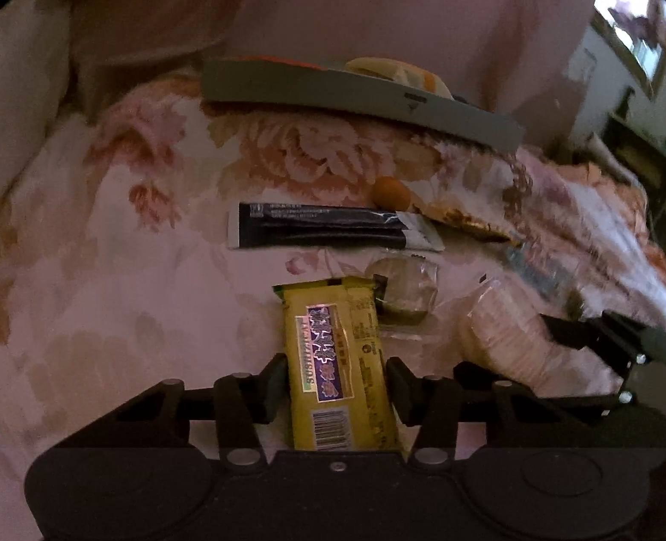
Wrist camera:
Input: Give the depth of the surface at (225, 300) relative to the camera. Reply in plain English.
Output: The distance between the camera and the surface at (225, 300) comes out to 176 millimetres.
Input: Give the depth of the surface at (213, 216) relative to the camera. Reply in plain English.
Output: The distance between the camera and the surface at (213, 216) comes out to 228 millimetres.
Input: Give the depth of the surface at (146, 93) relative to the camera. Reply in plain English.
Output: The distance between the camera and the surface at (146, 93) comes out to 233 millimetres.
